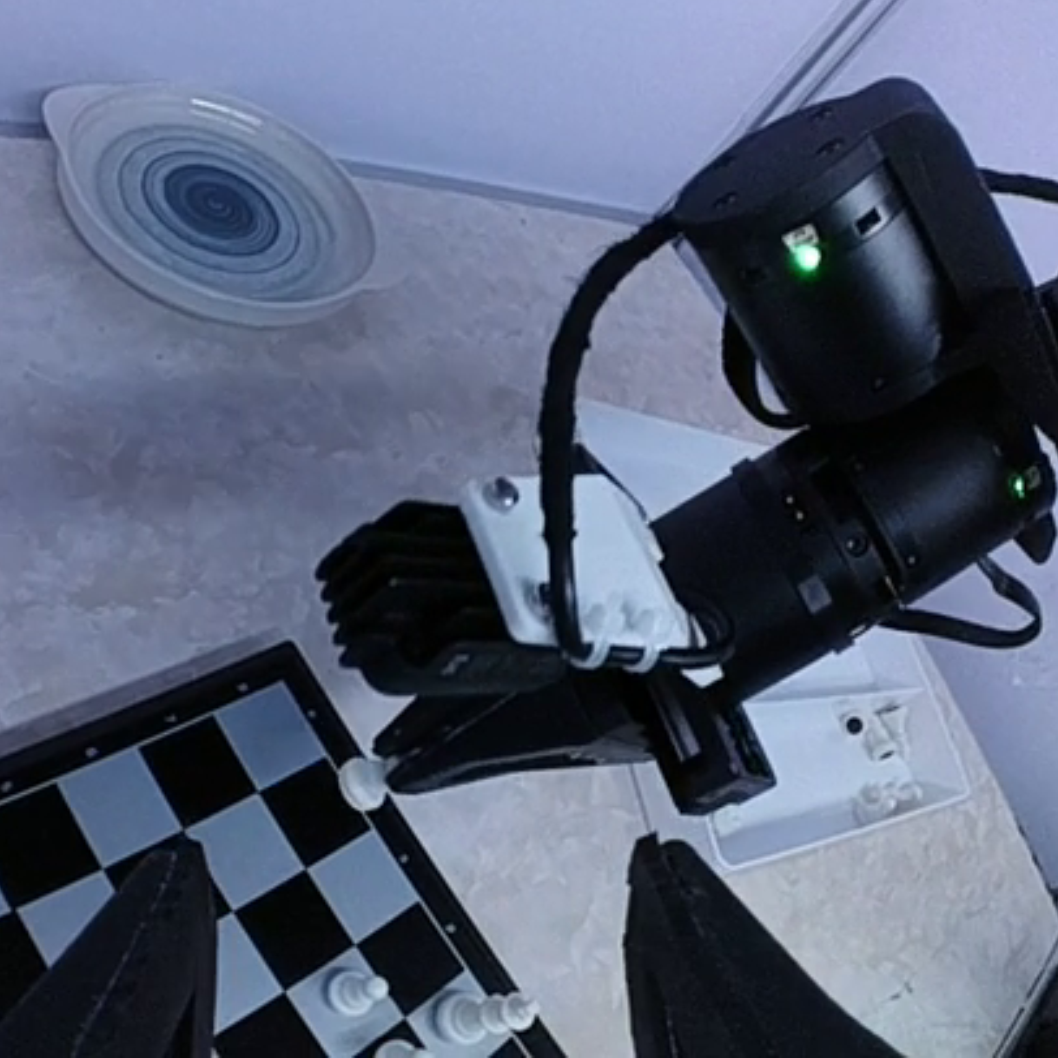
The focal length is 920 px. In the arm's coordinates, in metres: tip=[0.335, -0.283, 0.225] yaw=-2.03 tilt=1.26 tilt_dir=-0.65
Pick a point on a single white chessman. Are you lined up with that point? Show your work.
Single white chessman: pixel (360, 783)
Spot straight below the gripper: (67, 1023)
Gap right in the image ≈ 0.068 m
Gap up in the image ≈ 0.079 m
Image right, in the arm's axes = (cos(yaw), sin(yaw)) = (cos(-2.03), sin(-2.03)) = (-0.443, -0.896)
Image up, in the arm's axes = (-sin(yaw), cos(yaw)) = (0.896, -0.443)
Move = gap right · image right + gap up · image up = 0.068 · (-0.443, -0.896) + 0.079 · (0.896, -0.443) = (0.041, -0.096) m
Target = tip + move = (0.335, -0.283) + (0.041, -0.096) = (0.376, -0.379) m
Length of the move = √(0.041² + (-0.096)²) = 0.104 m
Lined up (within 0.02 m)? 0.104 ≥ 0.02, so no
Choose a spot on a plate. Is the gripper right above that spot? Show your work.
Plate: pixel (212, 204)
Spot straight below the gripper: (67, 1023)
Gap right in the image ≈ -0.009 m, ignoring height (the point only appears right of the landing spot because of the viewpoint)
Gap up in the image ≈ 0.400 m
Image right, in the arm's axes = (cos(yaw), sin(yaw)) = (cos(-2.03), sin(-2.03)) = (-0.443, -0.896)
Image up, in the arm's axes = (-sin(yaw), cos(yaw)) = (0.896, -0.443)
Move = gap right · image right + gap up · image up = -0.009 · (-0.443, -0.896) + 0.400 · (0.896, -0.443) = (0.362, -0.169) m
Target = tip + move = (0.335, -0.283) + (0.362, -0.169) = (0.697, -0.452) m
Length of the move = √(0.362² + (-0.169)²) = 0.400 m
Lined up (within 0.02 m)? 0.400 ≥ 0.02, so no
